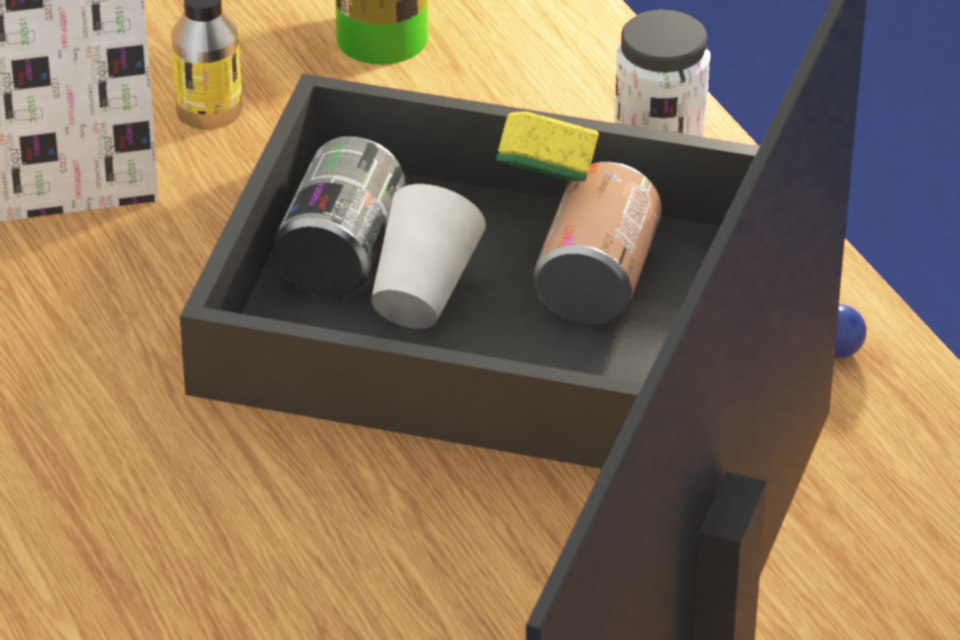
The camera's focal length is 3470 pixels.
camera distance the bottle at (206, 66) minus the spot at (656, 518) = 0.83 metres
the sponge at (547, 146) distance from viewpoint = 2.53 metres
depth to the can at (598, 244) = 2.52 metres
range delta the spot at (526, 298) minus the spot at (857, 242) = -1.29 metres
